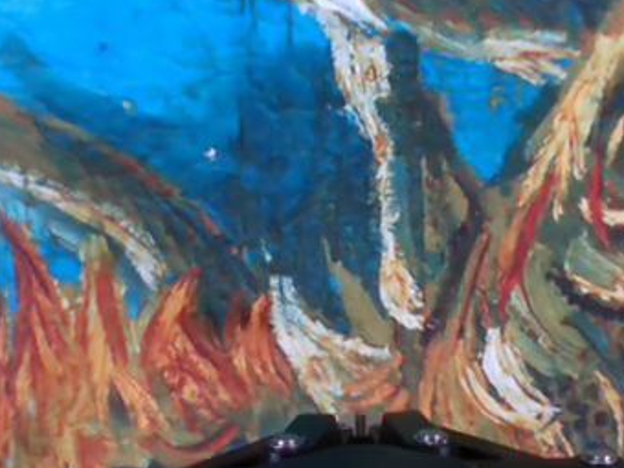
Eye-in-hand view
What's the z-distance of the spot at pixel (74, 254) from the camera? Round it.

13 inches.

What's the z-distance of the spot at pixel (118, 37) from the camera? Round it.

12 inches.

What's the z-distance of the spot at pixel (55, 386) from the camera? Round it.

13 inches.

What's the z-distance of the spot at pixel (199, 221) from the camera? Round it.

12 inches.

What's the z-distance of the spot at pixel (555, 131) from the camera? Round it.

12 inches.

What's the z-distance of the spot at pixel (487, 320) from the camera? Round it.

12 inches.

